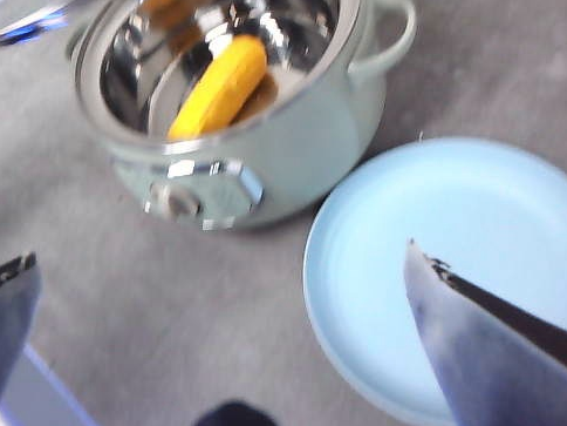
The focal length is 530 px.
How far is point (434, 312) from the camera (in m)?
0.116
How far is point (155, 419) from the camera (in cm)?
39.7
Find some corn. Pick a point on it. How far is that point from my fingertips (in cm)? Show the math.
Where the fingertips would meet: at (226, 266), depth ≈ 13.4 cm
Corn: at (216, 99), depth ≈ 44.3 cm
Forward = object depth - fingertip depth = 44.3 - 13.4 = 30.9 cm
Right of the fingertips ≈ -0.9 cm
Down from the fingertips ≈ -8.1 cm
Straight-line distance = √(forward² + right² + down²) = √(30.9² + (-0.9)² + (-8.1)²) = 32.0 cm
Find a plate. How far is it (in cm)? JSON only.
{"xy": [487, 208], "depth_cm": 39.1}
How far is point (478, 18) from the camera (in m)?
0.499
